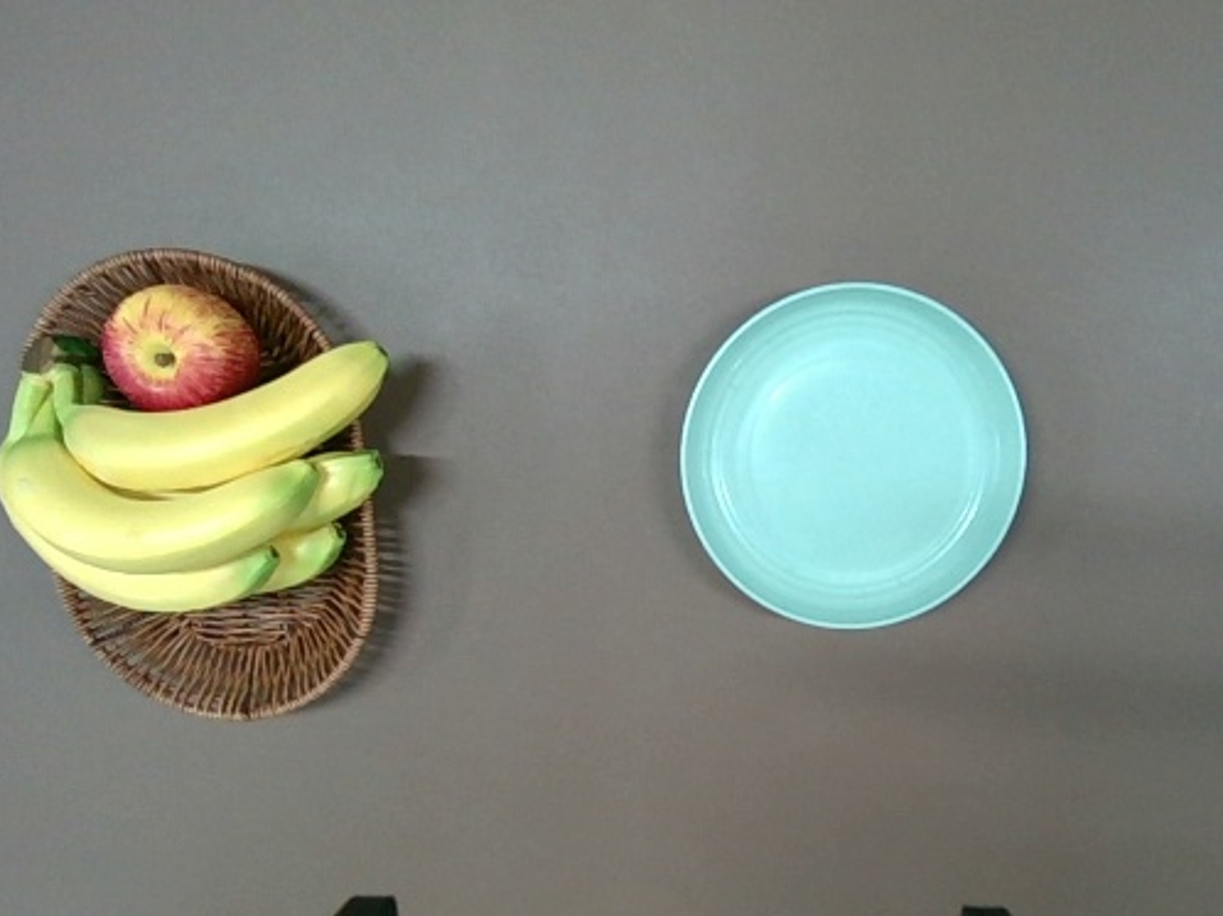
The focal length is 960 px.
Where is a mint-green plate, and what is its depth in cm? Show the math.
Pixel: (855, 435)
Edge pixels: (681, 455), (1025, 455)
Apparent size = 1025 - 681 = 344 px
True size ≈ 20.2 cm
Distance from the camera = focal length * true size / apparent size = 960 * 20.2 / 344 = 56.4 cm
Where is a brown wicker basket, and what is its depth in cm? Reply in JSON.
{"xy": [259, 656], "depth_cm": 61.0}
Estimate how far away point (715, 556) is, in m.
0.57
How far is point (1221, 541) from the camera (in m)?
0.58
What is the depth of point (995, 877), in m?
0.64
